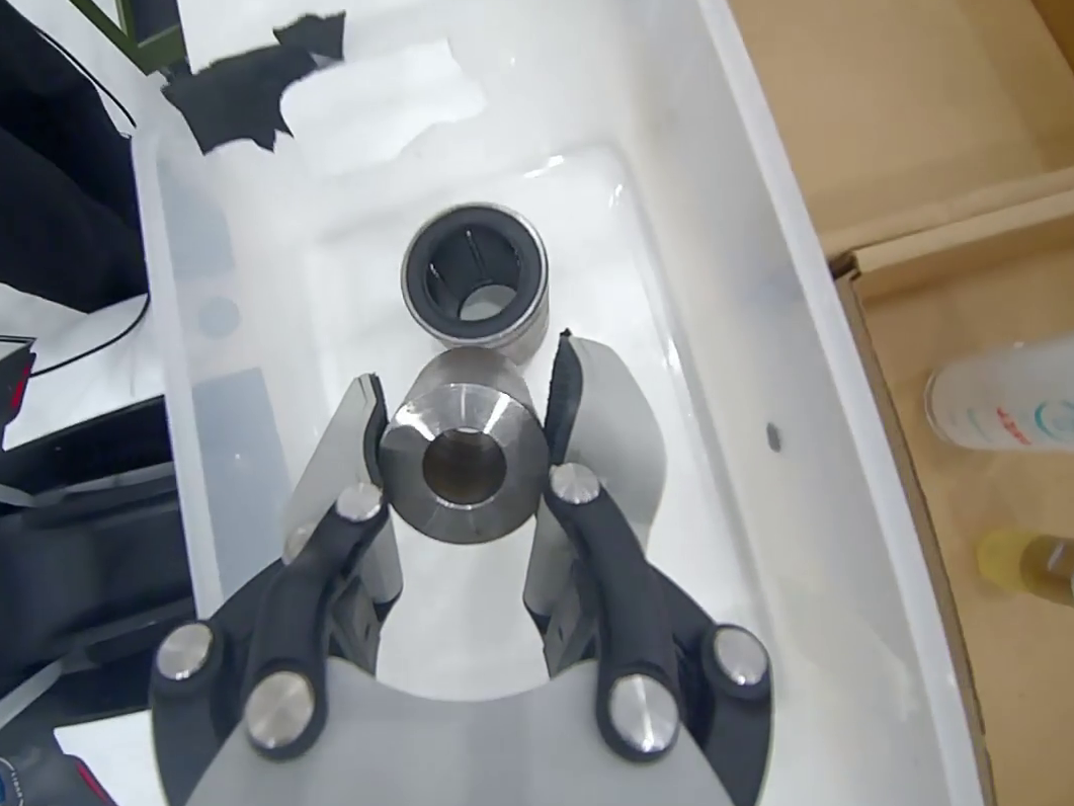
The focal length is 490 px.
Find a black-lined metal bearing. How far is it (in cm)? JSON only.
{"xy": [476, 283], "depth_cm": 20.7}
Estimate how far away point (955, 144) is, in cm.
20.4
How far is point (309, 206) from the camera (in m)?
0.24
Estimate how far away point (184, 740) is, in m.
0.06
